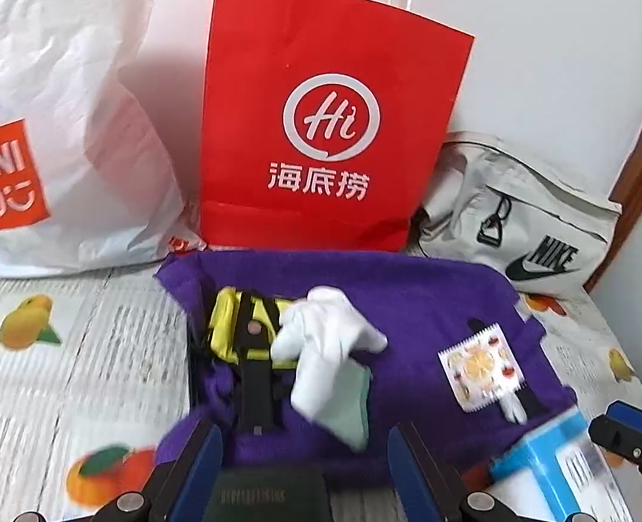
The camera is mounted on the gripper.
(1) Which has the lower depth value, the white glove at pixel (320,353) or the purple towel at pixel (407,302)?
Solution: white glove
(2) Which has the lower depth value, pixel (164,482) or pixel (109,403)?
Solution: pixel (164,482)
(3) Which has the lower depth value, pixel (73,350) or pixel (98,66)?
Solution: pixel (98,66)
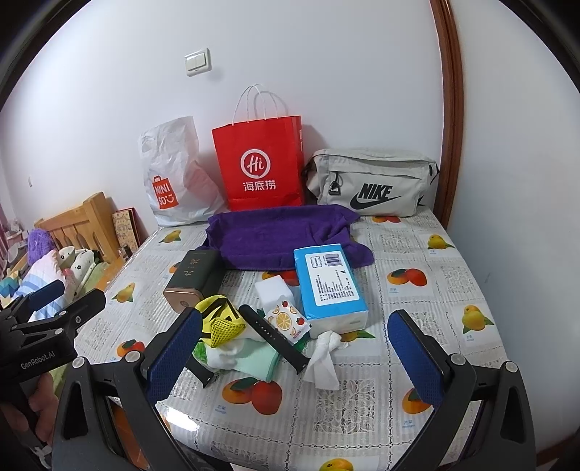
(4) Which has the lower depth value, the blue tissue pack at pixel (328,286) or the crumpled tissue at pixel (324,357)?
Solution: crumpled tissue
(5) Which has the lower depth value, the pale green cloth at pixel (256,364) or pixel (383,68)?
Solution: pale green cloth at pixel (256,364)
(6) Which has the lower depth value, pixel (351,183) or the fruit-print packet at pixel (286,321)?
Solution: fruit-print packet at pixel (286,321)
